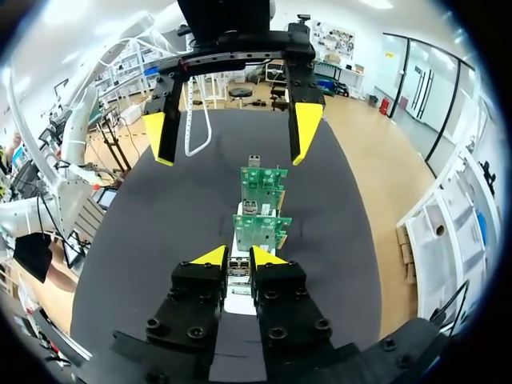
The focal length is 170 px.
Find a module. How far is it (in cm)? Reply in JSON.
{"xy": [262, 231], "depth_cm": 20.4}
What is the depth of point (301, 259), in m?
0.284
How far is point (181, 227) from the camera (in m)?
0.330
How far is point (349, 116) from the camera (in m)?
2.340
